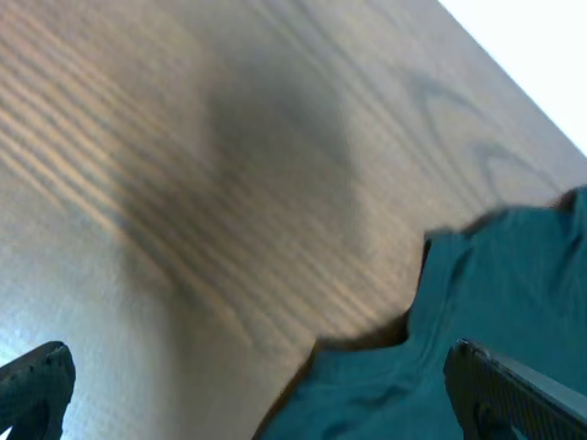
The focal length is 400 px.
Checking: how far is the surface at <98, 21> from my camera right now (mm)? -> 236 mm
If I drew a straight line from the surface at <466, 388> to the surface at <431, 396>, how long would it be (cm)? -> 23.9 cm
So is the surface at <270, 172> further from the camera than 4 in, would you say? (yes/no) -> Yes
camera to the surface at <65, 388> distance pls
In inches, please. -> 3.5 in
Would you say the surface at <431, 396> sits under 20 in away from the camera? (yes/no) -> Yes
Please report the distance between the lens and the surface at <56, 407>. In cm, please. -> 8.5 cm
